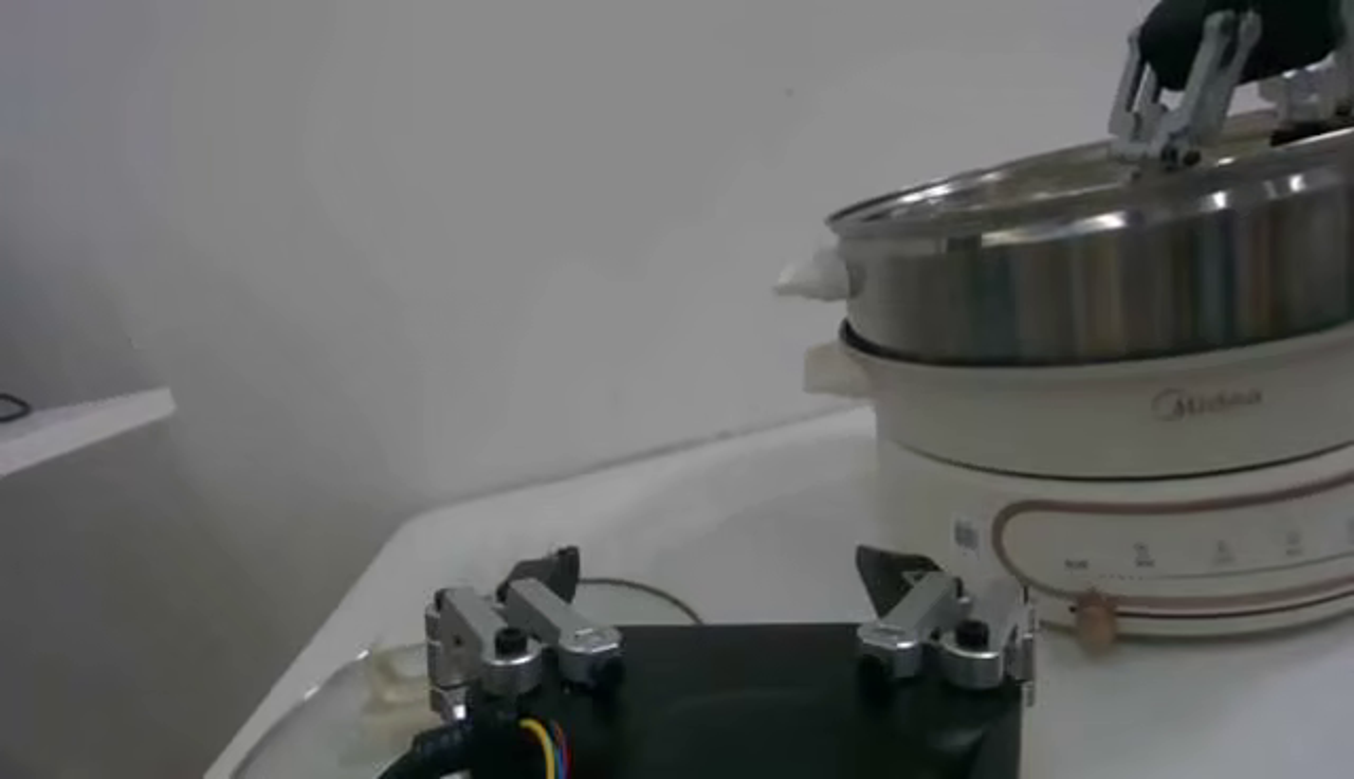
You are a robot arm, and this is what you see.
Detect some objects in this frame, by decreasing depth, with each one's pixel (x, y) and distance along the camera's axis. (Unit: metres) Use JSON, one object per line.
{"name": "white shelf", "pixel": [45, 435], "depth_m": 0.407}
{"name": "white electric cooker", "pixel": [1113, 379], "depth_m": 0.291}
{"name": "stainless steel steamer pot", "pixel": [1082, 255], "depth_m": 0.282}

